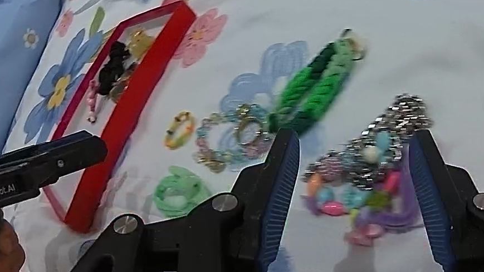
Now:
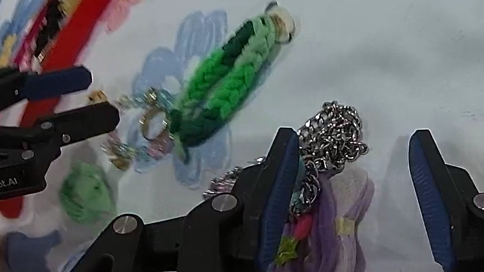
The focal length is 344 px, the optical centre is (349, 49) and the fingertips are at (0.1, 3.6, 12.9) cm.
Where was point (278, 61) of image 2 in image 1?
[357, 71]
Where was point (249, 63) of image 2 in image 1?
[335, 73]
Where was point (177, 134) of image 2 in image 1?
[274, 134]
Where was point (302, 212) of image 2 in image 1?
[390, 169]
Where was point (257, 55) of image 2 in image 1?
[341, 67]
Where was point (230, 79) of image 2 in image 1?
[319, 87]
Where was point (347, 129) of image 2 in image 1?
[415, 111]
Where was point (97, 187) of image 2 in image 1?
[196, 186]
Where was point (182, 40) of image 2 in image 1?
[266, 66]
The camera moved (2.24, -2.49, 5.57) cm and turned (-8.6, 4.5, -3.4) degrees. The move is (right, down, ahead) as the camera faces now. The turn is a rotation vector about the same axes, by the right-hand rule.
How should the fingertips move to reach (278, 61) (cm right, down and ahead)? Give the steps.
Same point in image 1: (357, 71)
Lens distortion: small
Corrected for the turn = (357, 71) rotated by (8.6, -4.5, 3.4) degrees = (330, 19)
Disparity in x = 330 - 278 = 52 px
Pixels from centre = 330 - 349 = -19 px
Depth = (focal length * move right - pixels from centre * move ahead) / disparity = (344 * 2.24 - (-19) * 5.57) / 52 = (770.56 - (-105.83)) / 52 = 876.39 / 52 = 16.9 cm
Right of the camera = (x - centre x) * depth / focal length = (278 - 349) * 16.9 / 344 = -3.5 cm
Down from the camera = (y - centre y) * depth / focal length = (61 - 49) * 16.9 / 344 = 0.6 cm
From the fingertips = (right, down, depth) - fingertips = (-3.5, 0.6, 16.9) - (0.1, 3.6, 12.9) = (-3.6, -3.0, 4.0) cm
Would the fingertips close on that exact spot? no
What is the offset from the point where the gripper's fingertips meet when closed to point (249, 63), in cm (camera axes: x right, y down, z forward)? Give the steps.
Same point in image 1: (335, 73)
Lens distortion: small
Corrected for the turn = (335, 73) rotated by (8.6, -4.5, 3.4) degrees = (308, 20)
Disparity in x = 308 - 249 = 59 px
Pixels from centre = 308 - 349 = -41 px
Depth = (focal length * move right - pixels from centre * move ahead) / disparity = (344 * 2.24 - (-41) * 5.57) / 59 = (770.56 - (-228.37)) / 59 = 998.93 / 59 = 16.9 cm
Right of the camera ≈ -5.1 cm
Down from the camera ≈ 0.7 cm
From the fingertips = (right, down, depth) - fingertips = (-5.1, 0.7, 16.9) - (0.1, 3.6, 12.9) = (-5.2, -2.9, 4.0) cm
Would the fingertips close on that exact spot? no
